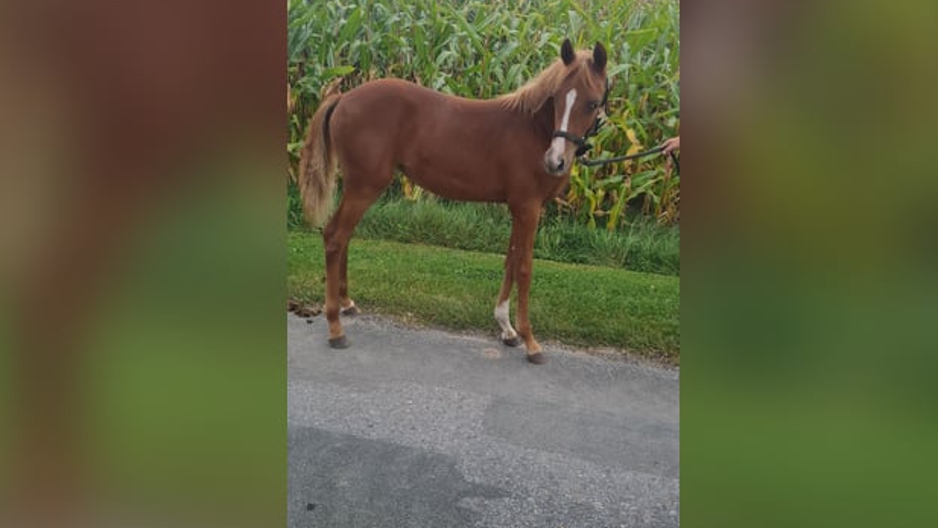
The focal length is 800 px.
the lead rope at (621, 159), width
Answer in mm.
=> 20 mm
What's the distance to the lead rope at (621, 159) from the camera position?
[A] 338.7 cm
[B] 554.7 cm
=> [A] 338.7 cm
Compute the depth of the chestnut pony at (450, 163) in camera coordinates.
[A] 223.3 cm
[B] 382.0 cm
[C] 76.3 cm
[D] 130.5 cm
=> [B] 382.0 cm
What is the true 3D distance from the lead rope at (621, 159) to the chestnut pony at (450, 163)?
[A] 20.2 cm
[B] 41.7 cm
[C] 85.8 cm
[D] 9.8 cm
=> [C] 85.8 cm
